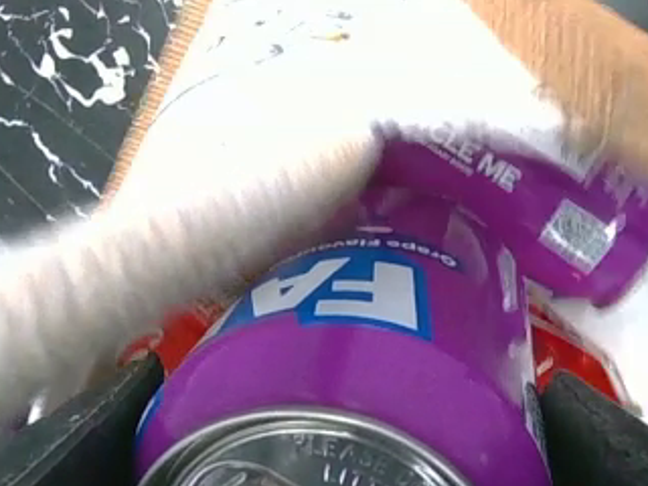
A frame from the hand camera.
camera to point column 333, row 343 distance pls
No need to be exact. Approximately 11 centimetres.
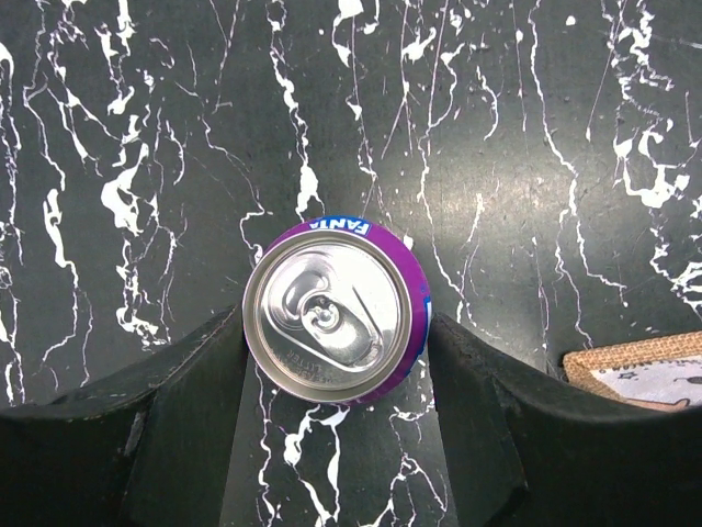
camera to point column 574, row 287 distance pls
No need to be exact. Approximately 23 centimetres.
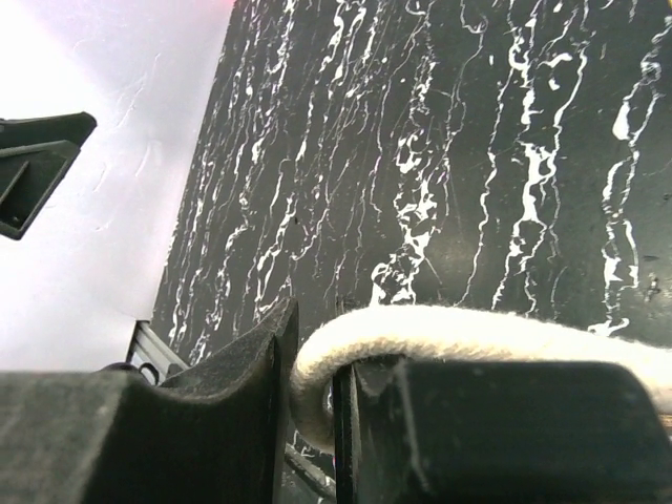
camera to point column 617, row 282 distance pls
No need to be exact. Approximately 26 centimetres.
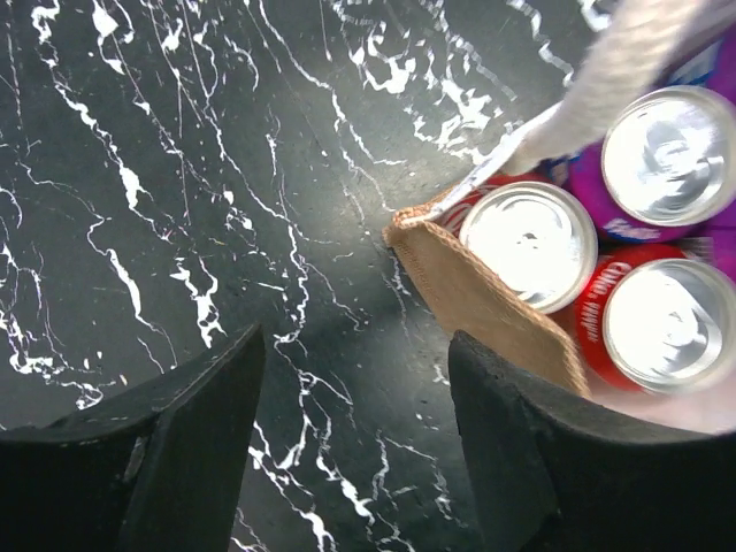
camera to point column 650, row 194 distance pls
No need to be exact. Approximately 18 centimetres.
